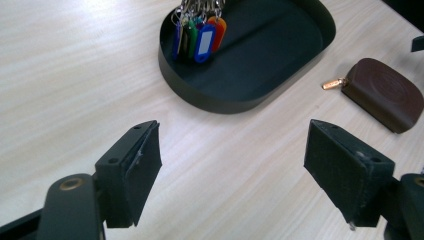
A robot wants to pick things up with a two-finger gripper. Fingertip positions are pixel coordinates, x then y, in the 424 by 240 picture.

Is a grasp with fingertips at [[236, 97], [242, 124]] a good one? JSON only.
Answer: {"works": true}

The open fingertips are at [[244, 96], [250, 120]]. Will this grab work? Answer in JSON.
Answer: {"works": true}

